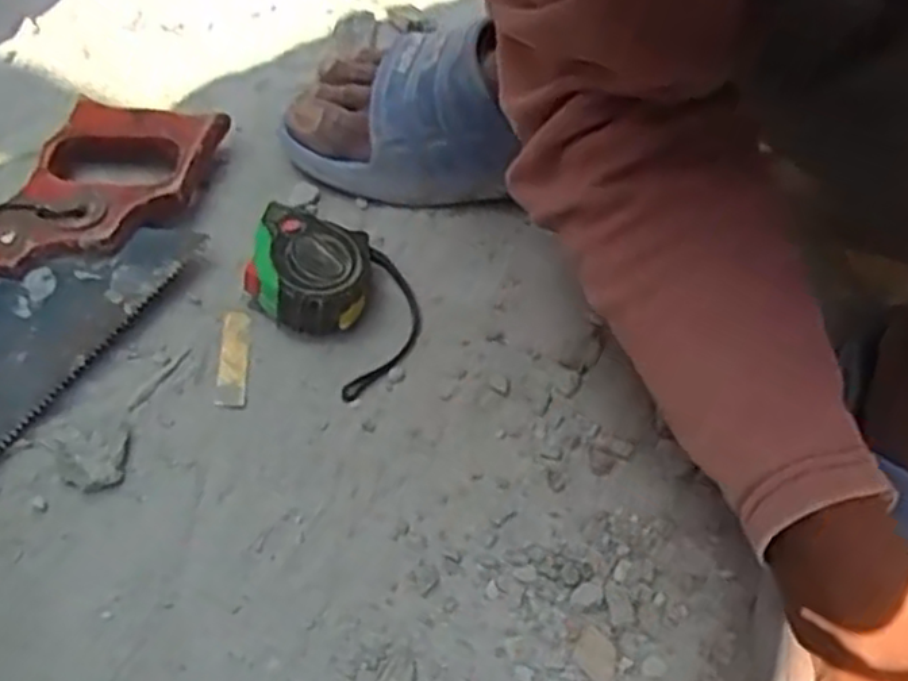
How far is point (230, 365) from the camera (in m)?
0.467
